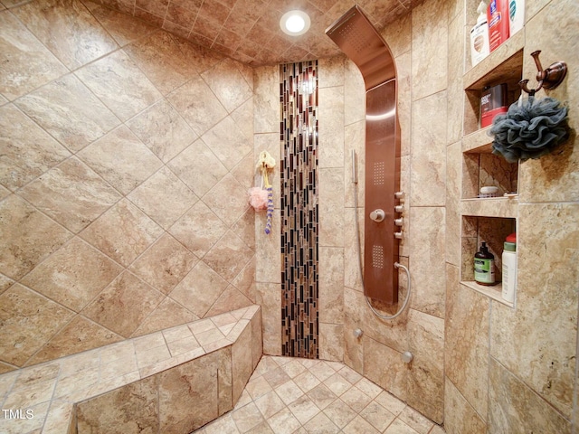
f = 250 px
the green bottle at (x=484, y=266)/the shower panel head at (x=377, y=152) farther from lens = shower panel head
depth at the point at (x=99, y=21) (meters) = 1.25
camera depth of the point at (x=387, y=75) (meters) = 1.28
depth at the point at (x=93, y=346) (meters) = 1.27
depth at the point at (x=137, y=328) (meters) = 1.37
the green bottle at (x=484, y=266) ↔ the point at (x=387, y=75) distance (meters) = 1.00
